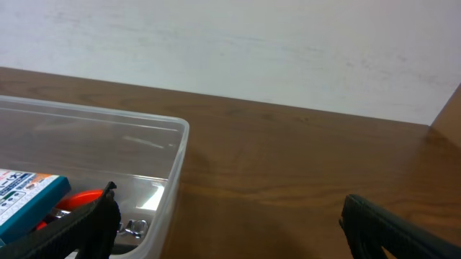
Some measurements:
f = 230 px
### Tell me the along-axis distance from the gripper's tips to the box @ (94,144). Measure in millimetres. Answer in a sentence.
Projected onto the approach axis, the distance from the fingertips to the box @ (94,144) comes to 200mm.

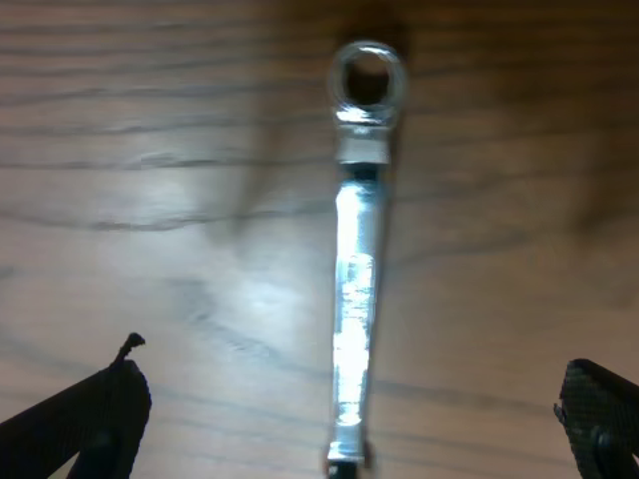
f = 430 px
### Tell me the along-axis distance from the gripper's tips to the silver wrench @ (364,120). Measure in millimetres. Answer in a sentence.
Projected onto the approach axis, the distance from the fingertips to the silver wrench @ (364,120) comes to 27mm.

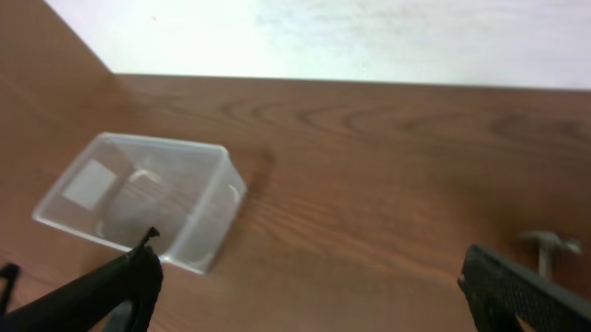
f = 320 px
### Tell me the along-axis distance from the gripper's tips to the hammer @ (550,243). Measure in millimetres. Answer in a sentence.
Projected onto the approach axis, the distance from the fingertips to the hammer @ (550,243) comes to 219mm.

